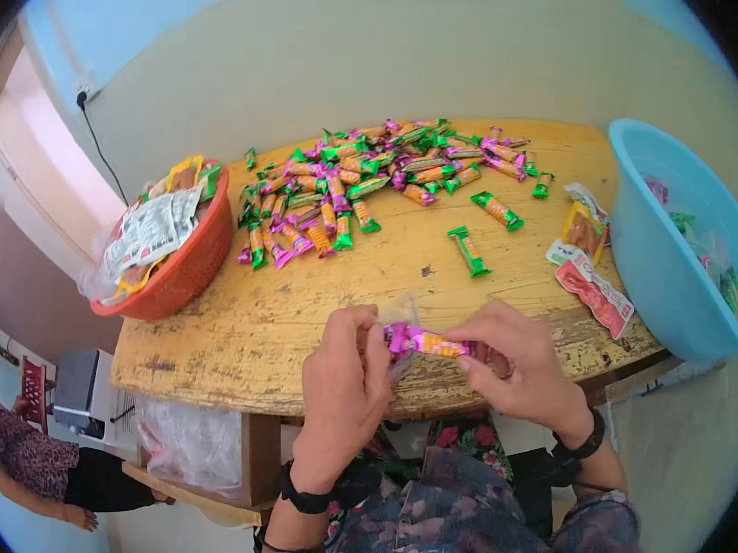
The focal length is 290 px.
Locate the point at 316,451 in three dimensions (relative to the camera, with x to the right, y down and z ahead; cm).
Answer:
(-4.5, 15.2, 21.2)

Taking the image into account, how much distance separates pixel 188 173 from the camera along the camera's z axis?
430 millimetres

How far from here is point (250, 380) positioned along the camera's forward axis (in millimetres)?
337

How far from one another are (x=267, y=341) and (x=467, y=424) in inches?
16.18

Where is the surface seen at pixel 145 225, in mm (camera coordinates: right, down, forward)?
(-356, -86, 347)

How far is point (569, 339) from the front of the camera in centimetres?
29.7

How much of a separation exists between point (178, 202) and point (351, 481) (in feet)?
1.894

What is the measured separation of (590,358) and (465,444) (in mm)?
314

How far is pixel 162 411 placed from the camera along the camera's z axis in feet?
1.141

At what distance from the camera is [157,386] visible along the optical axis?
1.154 ft

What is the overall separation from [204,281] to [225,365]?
0.493 ft

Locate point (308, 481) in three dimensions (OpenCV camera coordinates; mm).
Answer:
(-55, 190, 209)

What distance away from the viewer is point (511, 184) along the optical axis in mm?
461

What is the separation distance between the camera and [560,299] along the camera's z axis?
1.073ft

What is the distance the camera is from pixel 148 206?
37.3cm

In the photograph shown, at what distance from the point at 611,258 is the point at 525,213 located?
17.3cm

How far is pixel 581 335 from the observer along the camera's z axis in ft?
0.965

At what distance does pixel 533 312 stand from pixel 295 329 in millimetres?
320
